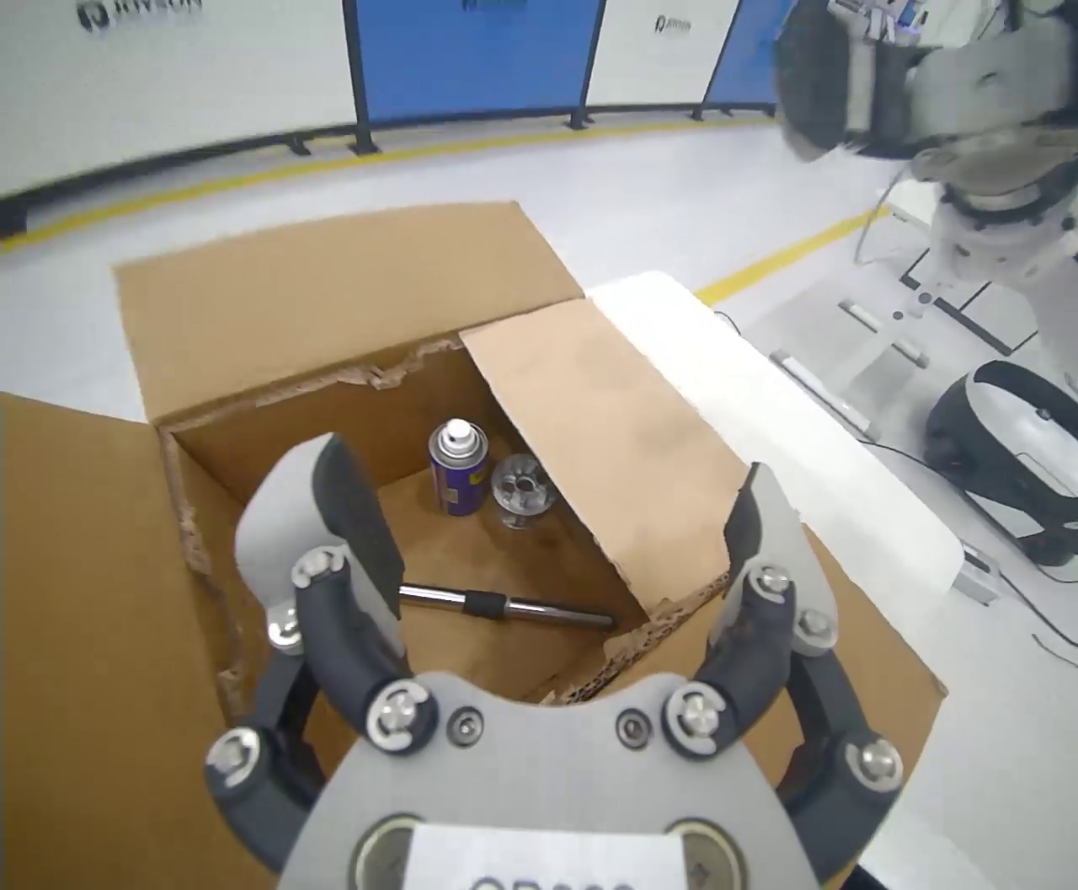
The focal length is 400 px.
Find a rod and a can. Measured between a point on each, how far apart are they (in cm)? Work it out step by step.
Rod: pixel (506, 606), depth ≈ 31.8 cm
Can: pixel (460, 471), depth ≈ 29.8 cm
Gap across the image ≈ 11.3 cm
Depth gap = 31.8 − 29.8 = 2.0 cm
Total distance = √(gap across the image² + depth gap²) = √(11.3² + 2.0²) = 11.5 cm
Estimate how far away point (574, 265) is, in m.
1.695
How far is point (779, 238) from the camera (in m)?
2.160
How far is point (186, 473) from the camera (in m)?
0.212
